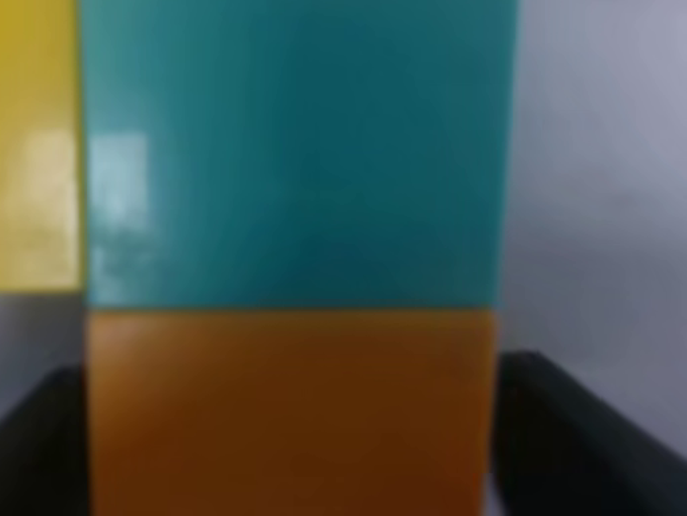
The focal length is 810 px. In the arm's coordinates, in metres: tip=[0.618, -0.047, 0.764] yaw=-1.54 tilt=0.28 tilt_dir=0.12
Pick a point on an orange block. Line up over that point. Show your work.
Orange block: at (292, 409)
Spot straight below the gripper: (278, 398)
Gap right in the image ~ 0.000 m
Gap up in the image ~ 0.008 m
Image right, in the arm's axes = (cos(yaw), sin(yaw)) = (cos(-1.54), sin(-1.54)) = (0.031, -1.000)
Image up, in the arm's axes = (-sin(yaw), cos(yaw)) = (1.000, 0.031)
Move = gap right * image right + gap up * image up = 0.000 * (0.031, -1.000) + 0.008 * (1.000, 0.031) = (0.008, 0.000) m
Target = tip + move = (0.618, -0.047) + (0.008, 0.000) = (0.626, -0.047) m
Distance to move = sqrt(0.008**2 + 0.000**2) = 0.008 m
Lined up to begin with (within 0.02 m)? 0.008 < 0.02, so yes
